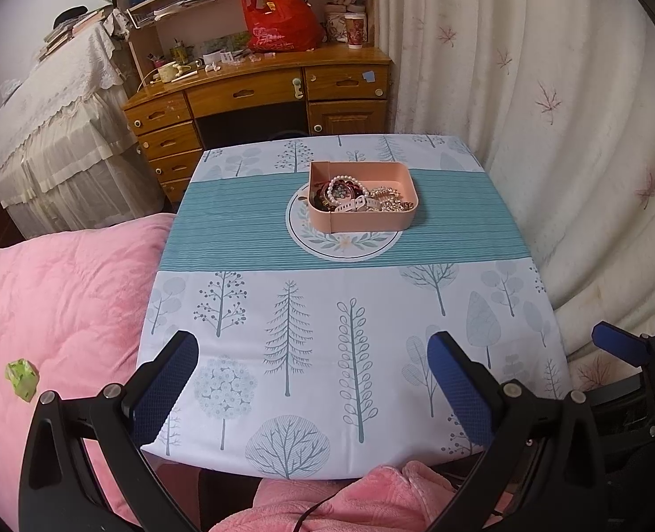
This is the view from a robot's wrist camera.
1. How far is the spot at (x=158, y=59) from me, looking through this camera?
approximately 35.4in
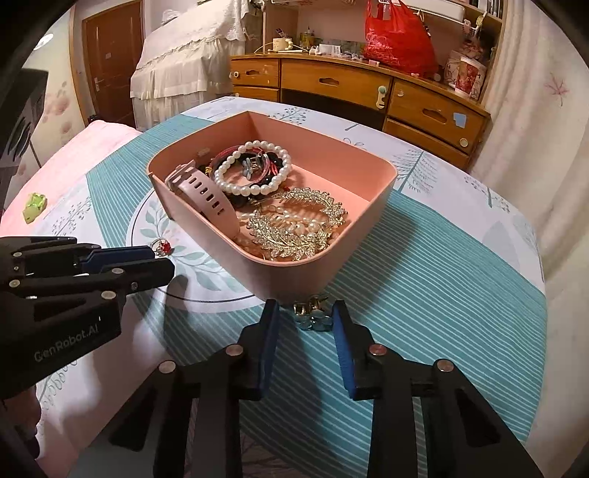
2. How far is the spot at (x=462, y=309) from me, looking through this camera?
approximately 5.2in
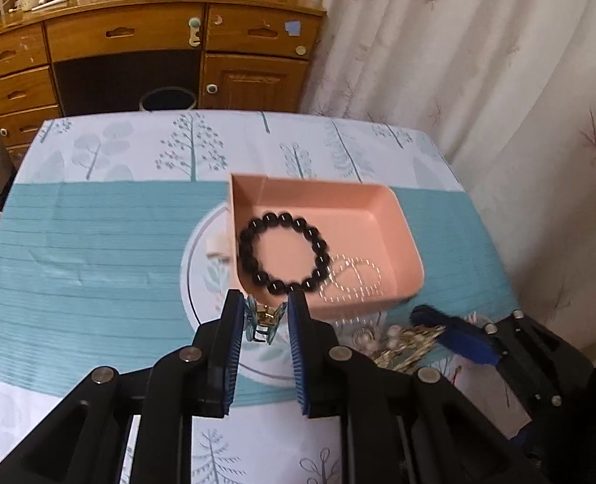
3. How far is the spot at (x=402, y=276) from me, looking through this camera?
approximately 11.3in
